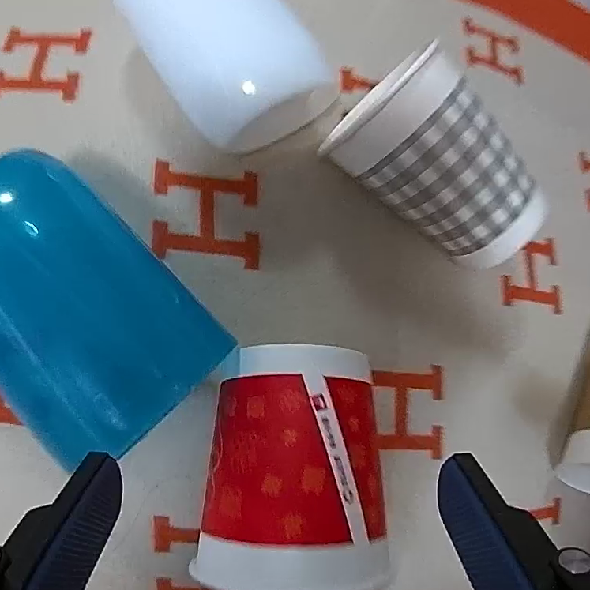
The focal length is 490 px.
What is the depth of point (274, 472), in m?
0.14
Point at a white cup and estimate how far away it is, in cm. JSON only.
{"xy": [246, 73], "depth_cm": 15.5}
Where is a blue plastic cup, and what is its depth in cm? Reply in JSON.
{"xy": [80, 327], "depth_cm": 12.5}
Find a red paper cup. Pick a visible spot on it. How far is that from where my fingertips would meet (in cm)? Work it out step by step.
Where the fingertips would meet: pixel (272, 460), depth: about 13.1 cm
Red paper cup: pixel (295, 501), depth: about 13.2 cm
Forward = object depth - fingertip depth = 13.2 - 13.1 = 0.1 cm
Right of the fingertips: about 0.7 cm
Down from the fingertips: about 1.3 cm
Straight-line distance = sqrt(forward^2 + right^2 + down^2) = sqrt(0.1^2 + 0.7^2 + 1.3^2) = 1.5 cm
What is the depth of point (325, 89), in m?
0.17
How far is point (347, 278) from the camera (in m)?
0.21
